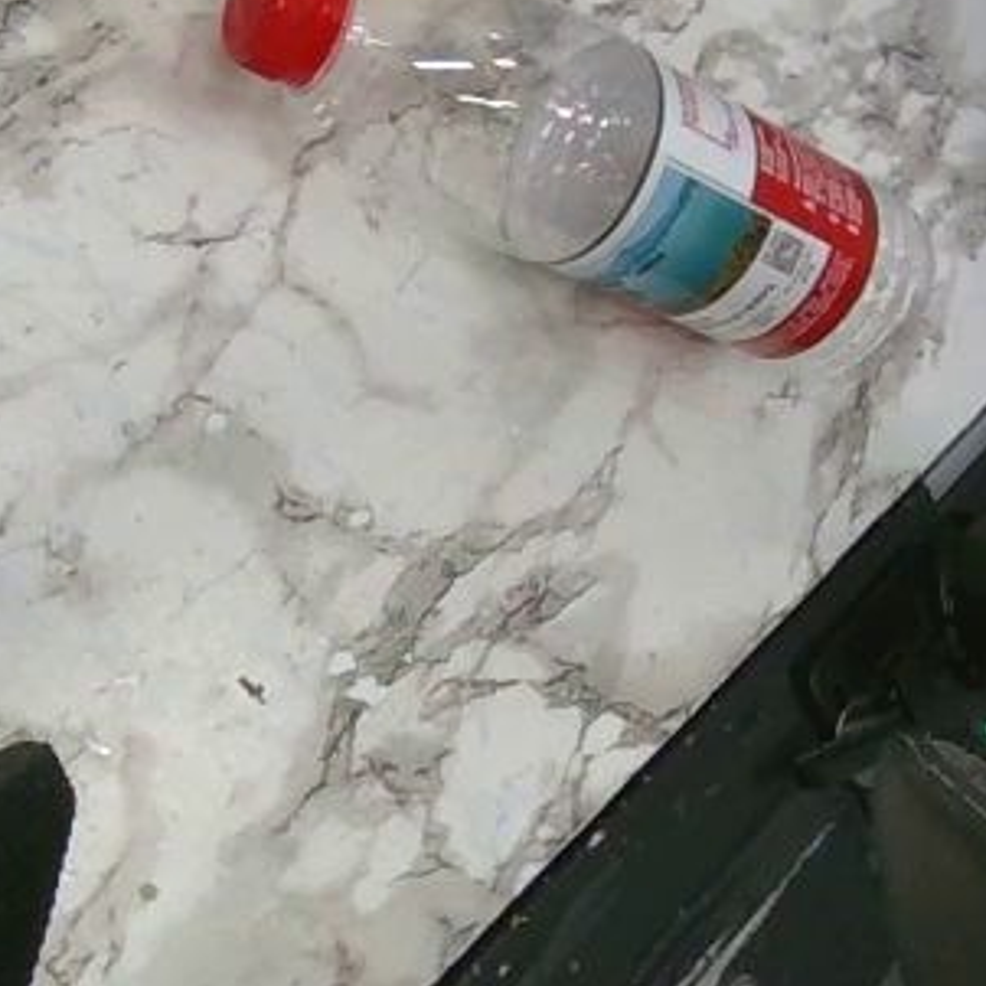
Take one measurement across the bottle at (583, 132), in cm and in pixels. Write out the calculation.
Physical size ≈ 6.2 cm
Opposite edges: (524, 260), (626, 41)
Apparent size = √((626 − 524)² + (260 − 41)²) = 242 px
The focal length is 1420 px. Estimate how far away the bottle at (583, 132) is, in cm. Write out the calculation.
Depth = focal length × physical size ÷ apparent size = 1420 × 6.2 ÷ 242 = 36.4 cm
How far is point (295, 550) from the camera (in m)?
0.355
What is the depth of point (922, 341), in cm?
53.6
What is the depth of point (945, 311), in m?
0.549
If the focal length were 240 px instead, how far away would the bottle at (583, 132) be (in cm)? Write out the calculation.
Depth = focal length × physical size ÷ apparent size = 240 × 6.2 ÷ 242 = 6.1 cm
